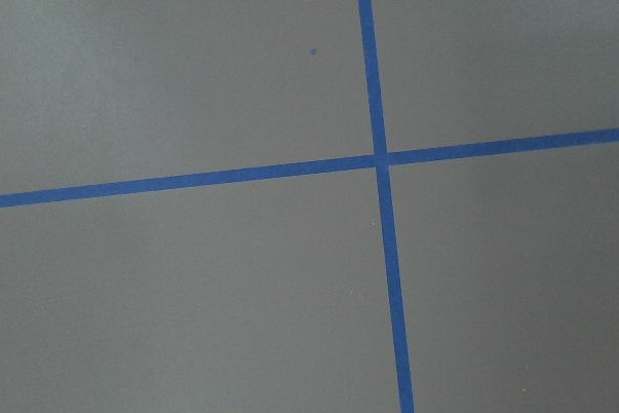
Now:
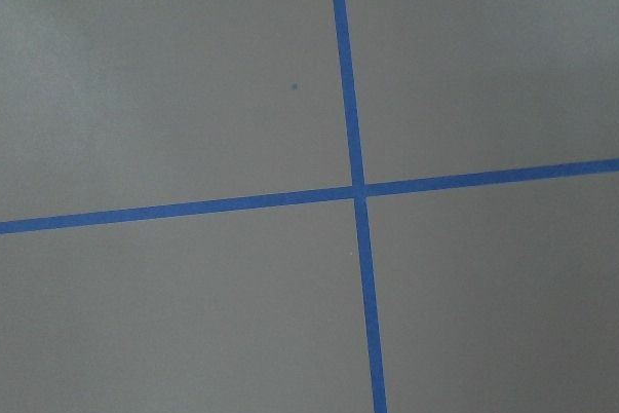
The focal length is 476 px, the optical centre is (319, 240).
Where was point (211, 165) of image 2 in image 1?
[227, 134]
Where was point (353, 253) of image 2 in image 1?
[375, 224]
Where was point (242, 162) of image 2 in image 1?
[259, 131]
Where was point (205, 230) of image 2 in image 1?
[221, 201]
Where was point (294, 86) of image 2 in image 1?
[313, 51]
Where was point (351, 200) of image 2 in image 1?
[373, 169]
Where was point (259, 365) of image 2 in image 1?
[277, 340]
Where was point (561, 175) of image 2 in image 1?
[591, 142]
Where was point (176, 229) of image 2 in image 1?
[191, 200]
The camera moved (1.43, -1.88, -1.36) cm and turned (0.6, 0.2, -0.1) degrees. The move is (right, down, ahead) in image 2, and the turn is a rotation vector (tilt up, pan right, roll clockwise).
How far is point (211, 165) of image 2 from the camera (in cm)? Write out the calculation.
In image 1: (227, 134)
Lens distortion: small
Corrected for the turn = (227, 134) rotated by (-0.6, -0.2, 0.1) degrees = (226, 139)
Shift in y = 139 - 165 = -26 px
Pixels from centre = 139 - 240 = -101 px
Depth = (focal length * move down - pixels from centre * move ahead) / shift = (476 * (-1.88) - (-101) * (-1.36)) / (-26) = (-894.88 - 137.36) / (-26) = -1032.24 / (-26) = 39.7 cm
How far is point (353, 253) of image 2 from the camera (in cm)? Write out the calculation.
In image 1: (375, 224)
Lens distortion: small
Corrected for the turn = (375, 224) rotated by (-0.6, -0.2, 0.1) degrees = (373, 229)
Shift in y = 229 - 253 = -24 px
Pixels from centre = 229 - 240 = -11 px
Depth = (focal length * move down - pixels from centre * move ahead) / shift = (476 * (-1.88) - (-11) * (-1.36)) / (-24) = (-894.88 - 14.96) / (-24) = -909.84 / (-24) = 37.9 cm
